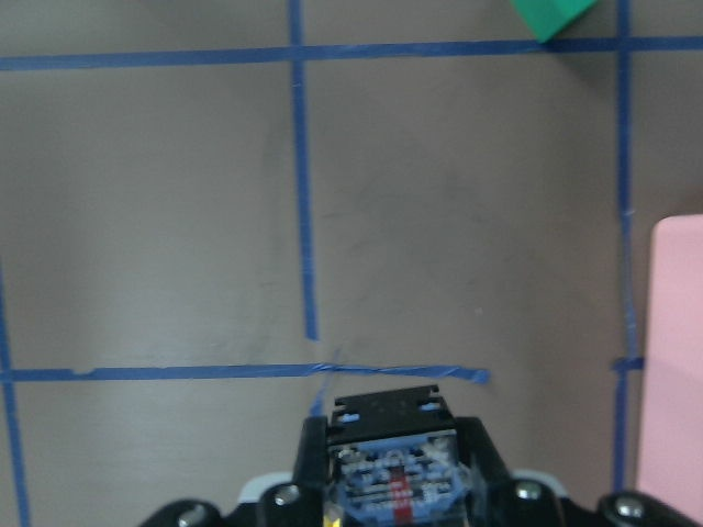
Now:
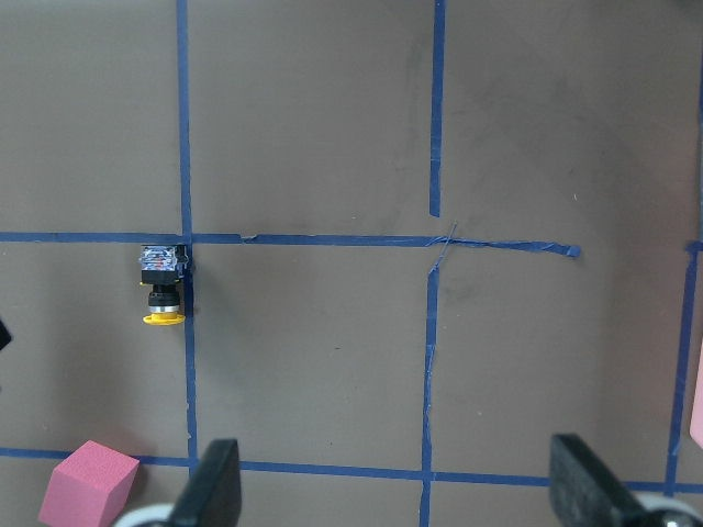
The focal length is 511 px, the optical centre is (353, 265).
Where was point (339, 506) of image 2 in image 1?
out of view
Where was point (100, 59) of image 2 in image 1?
out of view
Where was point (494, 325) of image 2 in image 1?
hidden
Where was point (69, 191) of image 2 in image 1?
out of view
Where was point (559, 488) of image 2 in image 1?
on the gripper
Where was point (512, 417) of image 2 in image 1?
out of view
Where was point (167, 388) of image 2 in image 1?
out of view
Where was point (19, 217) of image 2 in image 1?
out of view
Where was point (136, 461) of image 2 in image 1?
out of view
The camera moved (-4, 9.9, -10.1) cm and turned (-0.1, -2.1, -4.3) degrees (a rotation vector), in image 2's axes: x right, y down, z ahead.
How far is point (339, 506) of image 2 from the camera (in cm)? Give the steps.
In image 1: out of view, so can't triangulate
Depth: about 52.4 cm
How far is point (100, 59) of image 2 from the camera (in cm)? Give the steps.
In image 1: out of view, so can't triangulate
Depth: about 48.8 cm
